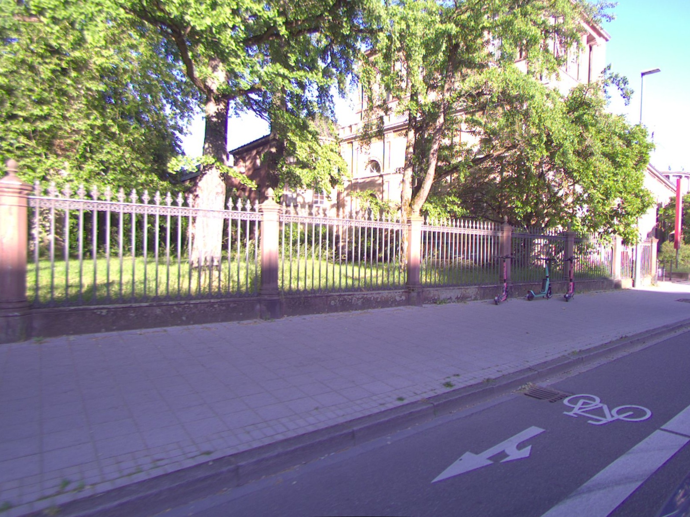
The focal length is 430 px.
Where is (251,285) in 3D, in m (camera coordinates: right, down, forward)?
(-1.75, 0.50, 8.15)

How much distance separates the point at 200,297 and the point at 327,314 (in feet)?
7.64

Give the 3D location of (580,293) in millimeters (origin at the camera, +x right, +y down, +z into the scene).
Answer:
(7537, 1078, 13376)

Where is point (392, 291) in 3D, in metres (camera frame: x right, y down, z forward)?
(1.07, 0.71, 9.59)

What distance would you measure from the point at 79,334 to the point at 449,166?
38.1 feet

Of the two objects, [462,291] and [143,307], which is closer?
[143,307]

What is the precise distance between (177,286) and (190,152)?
321 centimetres

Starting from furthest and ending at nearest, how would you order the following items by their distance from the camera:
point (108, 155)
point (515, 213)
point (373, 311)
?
point (108, 155) → point (515, 213) → point (373, 311)

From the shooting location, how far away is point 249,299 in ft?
25.1

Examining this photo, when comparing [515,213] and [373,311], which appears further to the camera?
[515,213]

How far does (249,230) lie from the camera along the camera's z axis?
25.6 feet

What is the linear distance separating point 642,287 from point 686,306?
4.88 metres

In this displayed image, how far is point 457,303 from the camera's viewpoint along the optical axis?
10.1 metres

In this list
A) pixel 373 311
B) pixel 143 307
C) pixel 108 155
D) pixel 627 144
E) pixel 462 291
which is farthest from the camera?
pixel 108 155

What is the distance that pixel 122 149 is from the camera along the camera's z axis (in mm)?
23042

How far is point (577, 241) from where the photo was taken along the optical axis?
15.1 meters

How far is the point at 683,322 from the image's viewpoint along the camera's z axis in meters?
9.01

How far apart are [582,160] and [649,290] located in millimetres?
5552

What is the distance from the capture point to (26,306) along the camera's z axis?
5847mm

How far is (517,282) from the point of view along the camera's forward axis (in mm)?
12346

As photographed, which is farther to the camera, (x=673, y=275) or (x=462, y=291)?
(x=673, y=275)

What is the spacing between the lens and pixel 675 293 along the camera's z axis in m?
14.9

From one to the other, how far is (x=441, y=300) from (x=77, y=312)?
7.41 m
